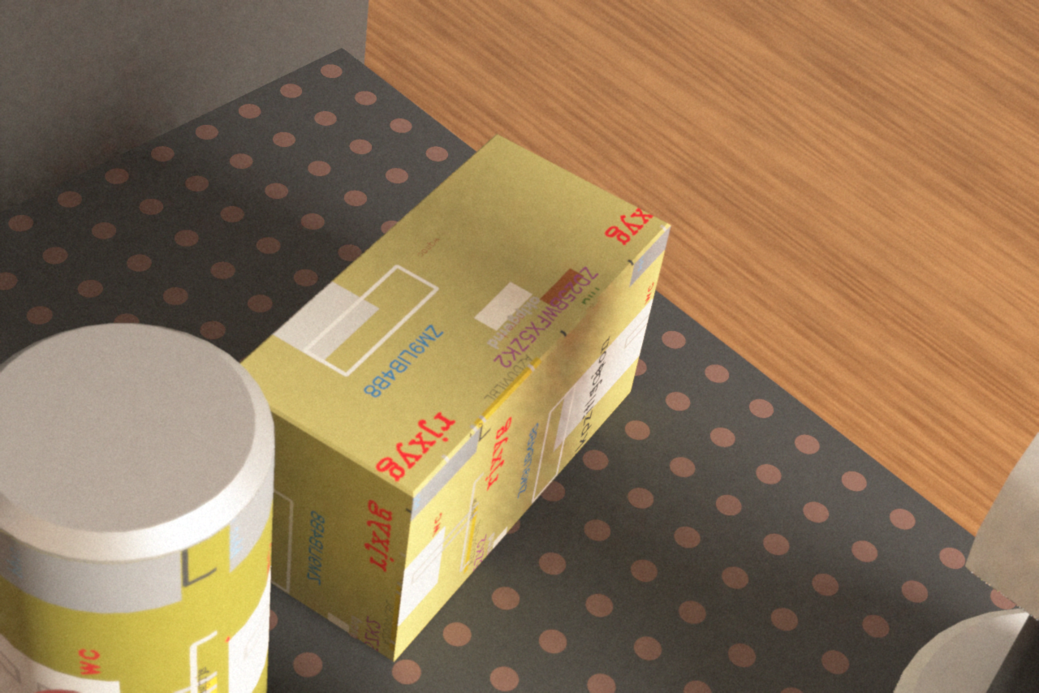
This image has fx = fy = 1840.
Operator: Is the spot at (389, 532) located more distant from the camera compared to the spot at (596, 427)?
Robot: no
Operator: What is the depth value of the box at (449, 385) (centimetres)? No need to be exact. Just the number.
Robot: 47
Operator: So how far away from us is the spot at (582, 648) in this picture (centimetres)? No need to be exact. Just the number.
Robot: 51
Operator: Are the camera and the spot at (492, 466) separated by more than 110cm?
Robot: no
Operator: Is the spot at (802, 47) nearer to the camera than the spot at (999, 618), or the other way round?
Robot: spot at (999, 618)
Operator: Guess how far the spot at (374, 613) is from the lens. Use centimetres. No need to be exact. Just the number.
Robot: 49
Operator: What's the spatial distance between the box at (449, 385) and the spot at (802, 47) (centimetres)? No need to be exact. Just the number.
Robot: 152
